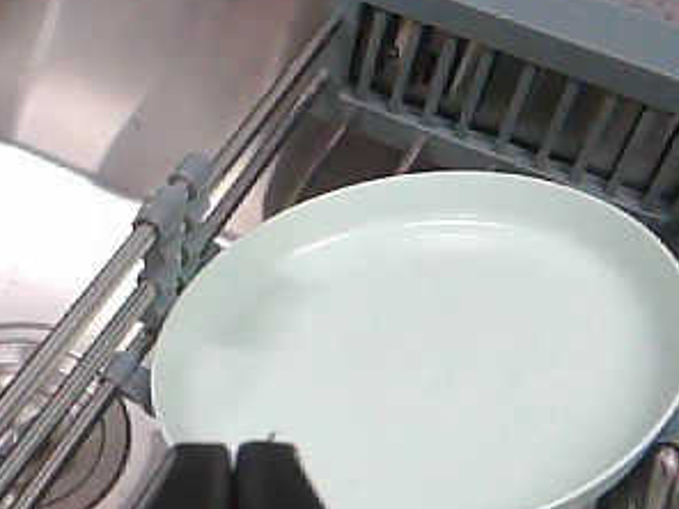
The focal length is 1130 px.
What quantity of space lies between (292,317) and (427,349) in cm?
5.4

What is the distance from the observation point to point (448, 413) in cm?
38.5

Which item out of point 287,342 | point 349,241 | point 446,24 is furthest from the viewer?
point 446,24

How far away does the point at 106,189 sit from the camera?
650 mm

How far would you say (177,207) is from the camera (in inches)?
15.21

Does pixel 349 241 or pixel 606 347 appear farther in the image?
pixel 349 241

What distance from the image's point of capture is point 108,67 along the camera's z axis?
599mm

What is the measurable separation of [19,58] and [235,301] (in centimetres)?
26.5

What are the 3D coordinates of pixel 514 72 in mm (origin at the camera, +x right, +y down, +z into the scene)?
(75, -78, 501)

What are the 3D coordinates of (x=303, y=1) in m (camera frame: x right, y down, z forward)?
(-0.016, -0.117, 0.529)

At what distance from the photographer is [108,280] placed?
0.38m

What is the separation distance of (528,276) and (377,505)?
115mm

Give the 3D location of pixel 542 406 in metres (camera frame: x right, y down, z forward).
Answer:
(0.065, 0.050, 0.379)

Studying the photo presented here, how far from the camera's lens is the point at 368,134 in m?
0.54

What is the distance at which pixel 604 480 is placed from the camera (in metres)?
0.32

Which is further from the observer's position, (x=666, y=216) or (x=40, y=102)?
(x=40, y=102)

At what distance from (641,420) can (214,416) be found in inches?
5.50

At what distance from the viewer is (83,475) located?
1.761 ft

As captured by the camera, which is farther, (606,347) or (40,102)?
(40,102)

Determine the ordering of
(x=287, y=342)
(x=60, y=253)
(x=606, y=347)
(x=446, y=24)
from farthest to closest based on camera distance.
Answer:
(x=60, y=253) → (x=446, y=24) → (x=287, y=342) → (x=606, y=347)

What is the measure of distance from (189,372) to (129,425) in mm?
171

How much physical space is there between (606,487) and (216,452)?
234 mm

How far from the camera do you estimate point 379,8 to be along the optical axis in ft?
1.65
